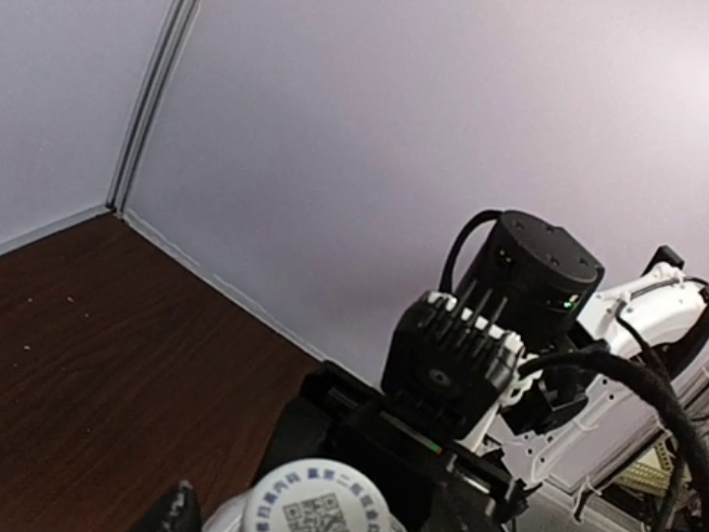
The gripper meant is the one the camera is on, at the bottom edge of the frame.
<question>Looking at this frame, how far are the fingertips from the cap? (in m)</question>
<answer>Roughly 0.016m.</answer>
